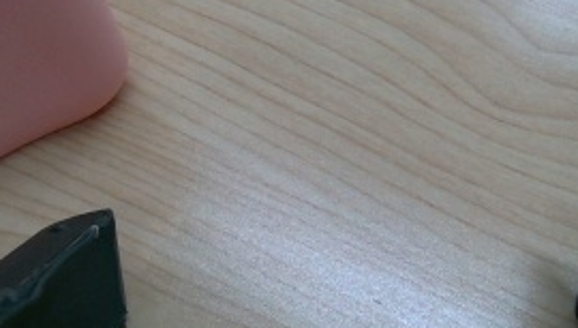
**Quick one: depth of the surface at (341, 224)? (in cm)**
10.4 cm

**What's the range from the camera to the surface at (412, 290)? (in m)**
0.095 m

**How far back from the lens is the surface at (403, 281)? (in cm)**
9.6 cm

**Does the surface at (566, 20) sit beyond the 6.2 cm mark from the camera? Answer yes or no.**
Yes

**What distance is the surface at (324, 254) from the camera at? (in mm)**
100 mm

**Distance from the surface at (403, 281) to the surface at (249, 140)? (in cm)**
5.0 cm

